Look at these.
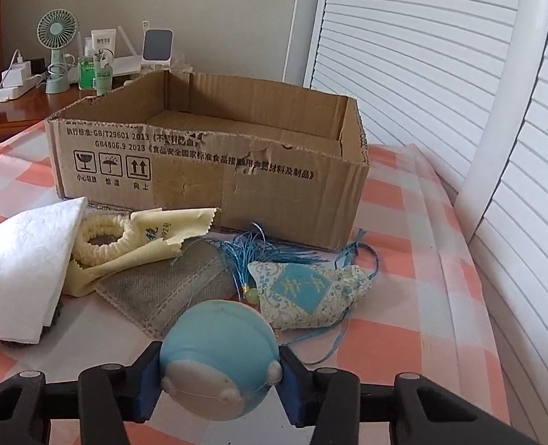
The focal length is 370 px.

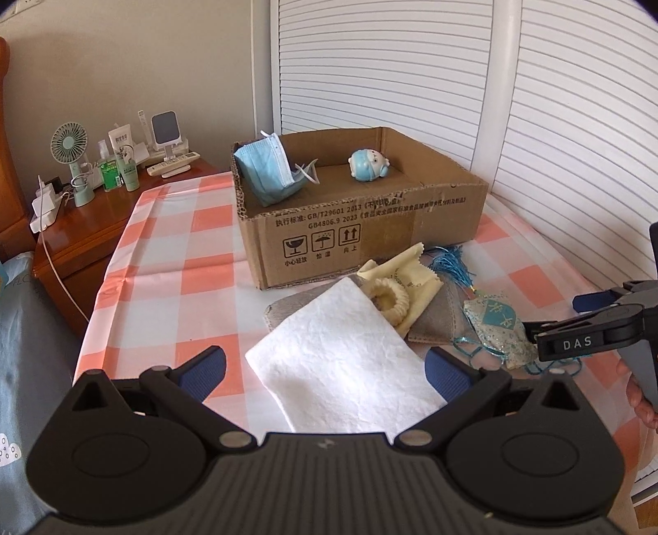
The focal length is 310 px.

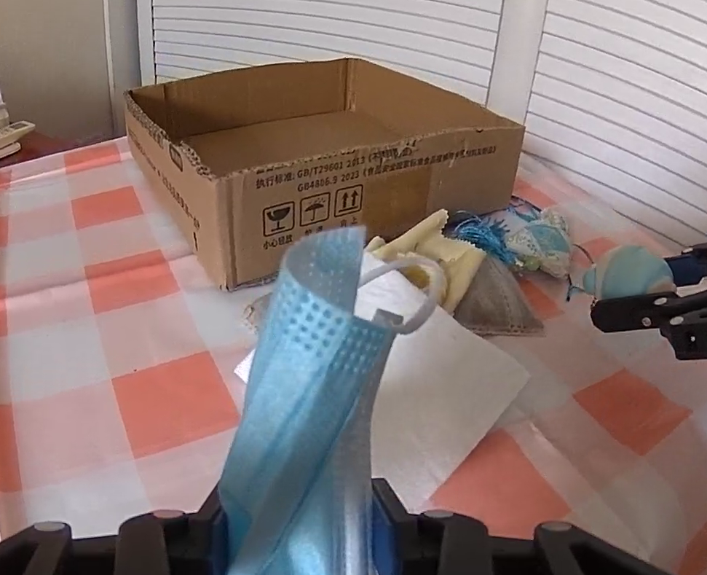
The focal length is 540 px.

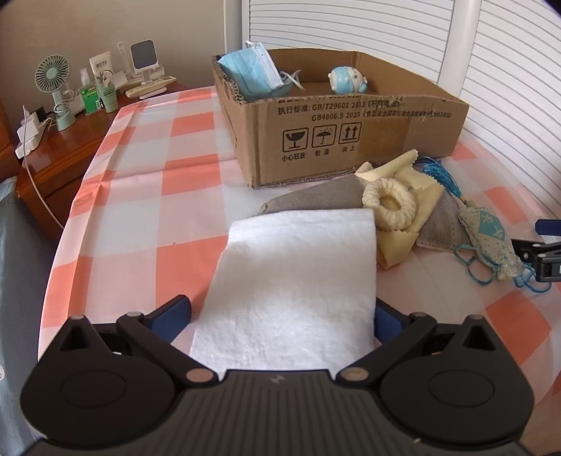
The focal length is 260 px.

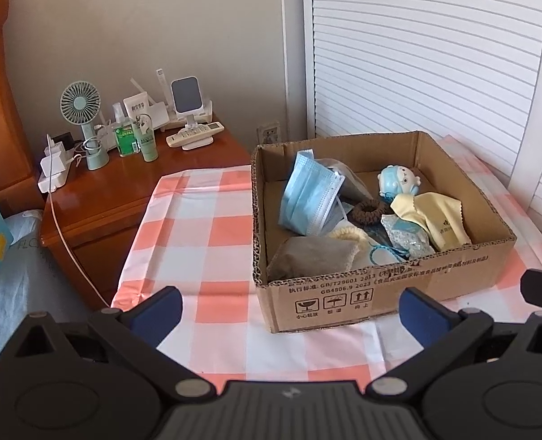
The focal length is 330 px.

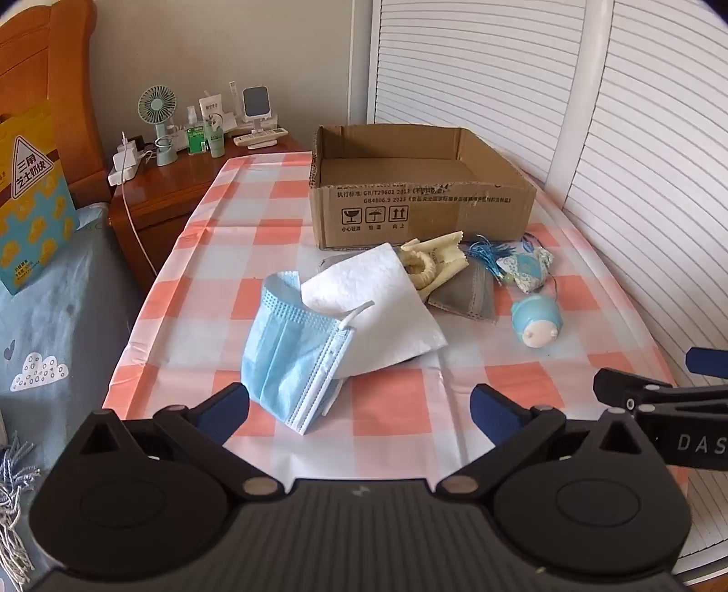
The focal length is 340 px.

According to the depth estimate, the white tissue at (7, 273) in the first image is 188 mm from the camera.
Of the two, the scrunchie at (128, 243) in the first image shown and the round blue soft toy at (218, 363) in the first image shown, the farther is the scrunchie.
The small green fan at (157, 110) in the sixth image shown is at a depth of 616 mm.
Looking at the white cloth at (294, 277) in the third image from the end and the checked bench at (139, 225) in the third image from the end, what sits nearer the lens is the white cloth.
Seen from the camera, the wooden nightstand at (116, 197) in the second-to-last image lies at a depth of 620 mm.
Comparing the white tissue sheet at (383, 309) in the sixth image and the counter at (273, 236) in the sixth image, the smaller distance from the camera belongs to the white tissue sheet.
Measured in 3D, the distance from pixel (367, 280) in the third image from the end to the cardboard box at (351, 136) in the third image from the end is 128 mm.
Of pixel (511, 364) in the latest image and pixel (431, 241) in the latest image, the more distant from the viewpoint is pixel (431, 241) in the latest image.
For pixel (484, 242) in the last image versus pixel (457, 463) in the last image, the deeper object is pixel (484, 242) in the last image.
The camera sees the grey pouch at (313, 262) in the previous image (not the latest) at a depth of 317 mm.
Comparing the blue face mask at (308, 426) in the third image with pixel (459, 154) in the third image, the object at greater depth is pixel (459, 154) in the third image.
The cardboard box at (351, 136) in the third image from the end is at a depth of 204 mm.
